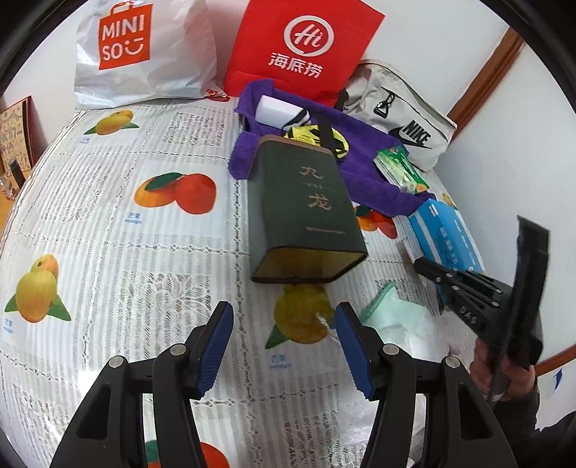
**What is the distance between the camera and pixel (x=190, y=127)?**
0.258 m

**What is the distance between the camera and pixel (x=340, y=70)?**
0.331 m

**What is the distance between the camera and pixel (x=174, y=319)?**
0.137 m

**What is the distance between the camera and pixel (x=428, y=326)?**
0.191 m

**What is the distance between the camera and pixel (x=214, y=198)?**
0.208 m

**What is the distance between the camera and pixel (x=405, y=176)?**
0.323 m

